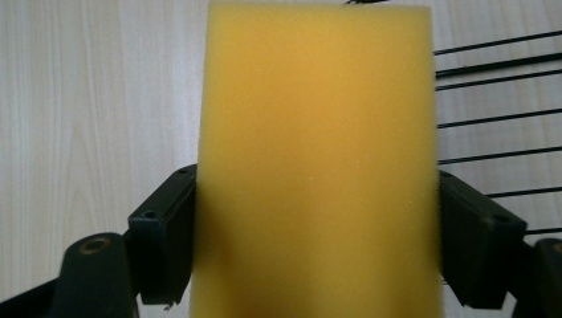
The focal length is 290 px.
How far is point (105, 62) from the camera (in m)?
0.197
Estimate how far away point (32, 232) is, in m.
0.191
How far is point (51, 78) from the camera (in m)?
0.200
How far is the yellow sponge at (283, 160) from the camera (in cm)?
7.2
